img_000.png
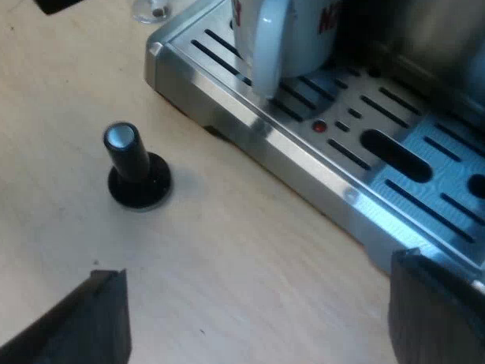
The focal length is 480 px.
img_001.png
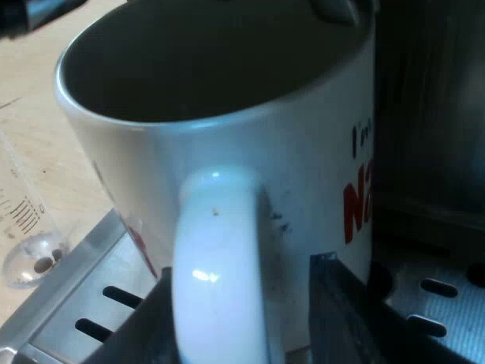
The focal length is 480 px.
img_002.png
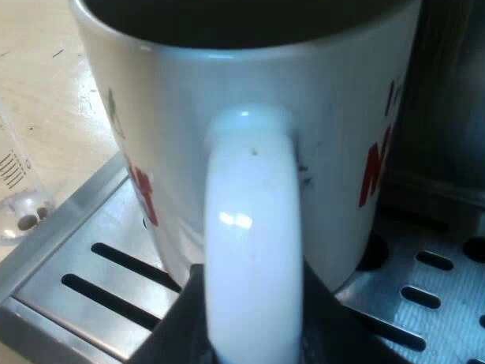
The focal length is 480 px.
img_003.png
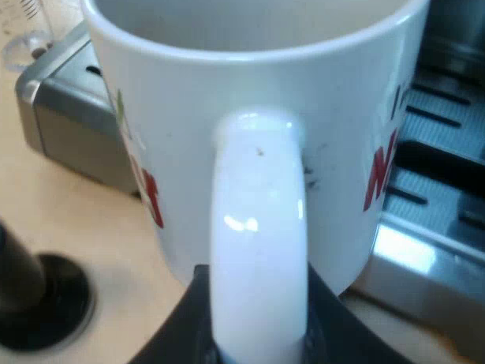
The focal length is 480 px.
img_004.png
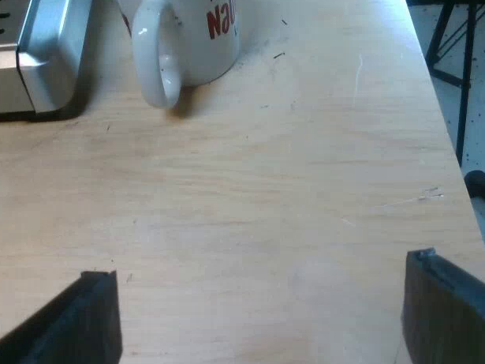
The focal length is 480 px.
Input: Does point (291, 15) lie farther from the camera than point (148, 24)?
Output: Yes
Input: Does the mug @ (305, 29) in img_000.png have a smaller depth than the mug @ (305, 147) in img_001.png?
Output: No
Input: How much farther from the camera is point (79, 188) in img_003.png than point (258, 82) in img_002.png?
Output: 17.5 cm
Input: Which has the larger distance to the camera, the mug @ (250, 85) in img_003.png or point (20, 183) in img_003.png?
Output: Point (20, 183) in img_003.png
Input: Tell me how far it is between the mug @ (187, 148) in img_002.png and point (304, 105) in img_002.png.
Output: About 2.8 cm
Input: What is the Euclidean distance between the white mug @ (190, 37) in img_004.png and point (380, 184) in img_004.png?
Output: About 16.0 cm
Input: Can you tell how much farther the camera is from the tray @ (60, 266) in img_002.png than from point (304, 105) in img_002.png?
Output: About 7.6 cm
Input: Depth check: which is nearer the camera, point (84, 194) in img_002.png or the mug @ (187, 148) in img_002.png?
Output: The mug @ (187, 148) in img_002.png
